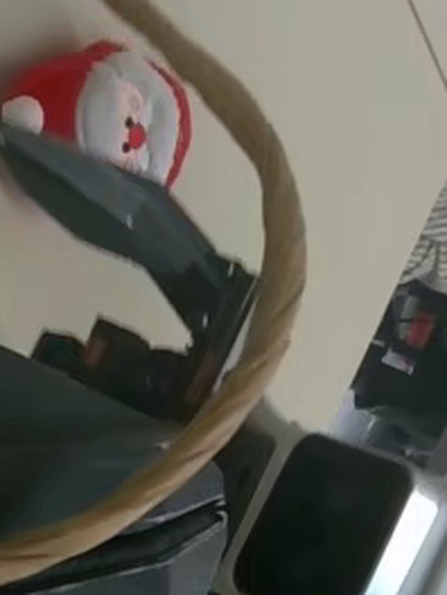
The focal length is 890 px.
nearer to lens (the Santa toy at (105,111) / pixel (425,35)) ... The Santa toy at (105,111)
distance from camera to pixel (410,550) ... 6.9 in
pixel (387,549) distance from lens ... 6.8 in
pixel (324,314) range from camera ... 24.1 in
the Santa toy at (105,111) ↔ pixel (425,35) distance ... 13.6 in
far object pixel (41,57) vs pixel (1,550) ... Pixel (41,57)
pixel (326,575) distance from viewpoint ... 7.0 in
